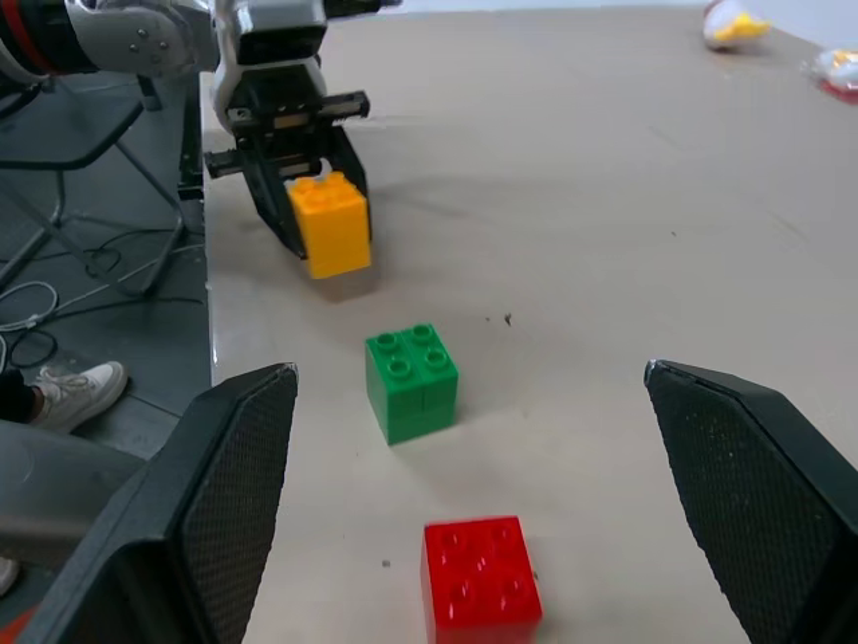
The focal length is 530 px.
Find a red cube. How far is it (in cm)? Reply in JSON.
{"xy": [480, 577], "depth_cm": 15.3}
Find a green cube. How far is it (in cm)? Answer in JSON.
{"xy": [413, 379], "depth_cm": 20.6}
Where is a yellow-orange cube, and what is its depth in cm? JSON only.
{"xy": [331, 223], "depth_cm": 25.2}
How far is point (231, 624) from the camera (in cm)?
6.7
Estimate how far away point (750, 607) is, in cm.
7.2
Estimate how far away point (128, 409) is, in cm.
113.9
